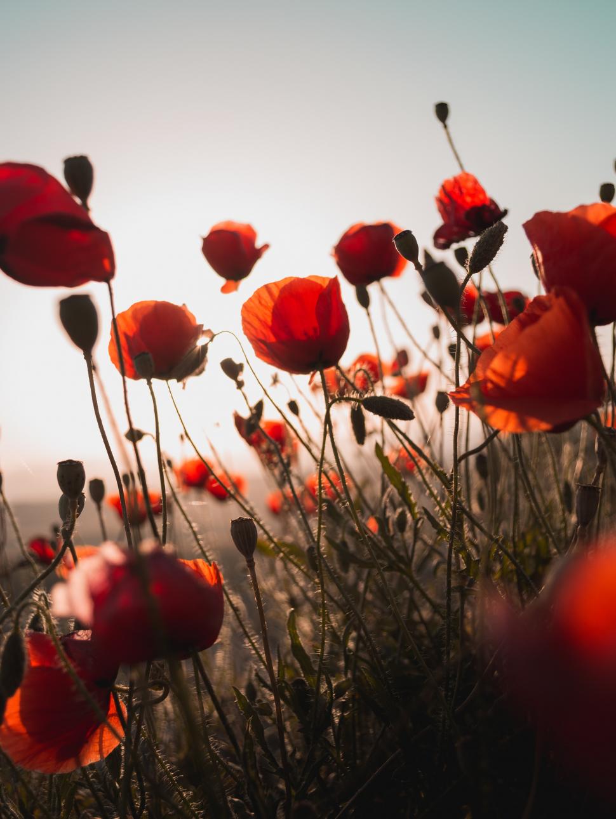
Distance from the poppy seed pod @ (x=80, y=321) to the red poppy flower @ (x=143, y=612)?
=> 11.2 centimeters
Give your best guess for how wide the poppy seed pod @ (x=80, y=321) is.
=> 1.3 centimeters
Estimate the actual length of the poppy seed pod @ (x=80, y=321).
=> 2.1 centimeters
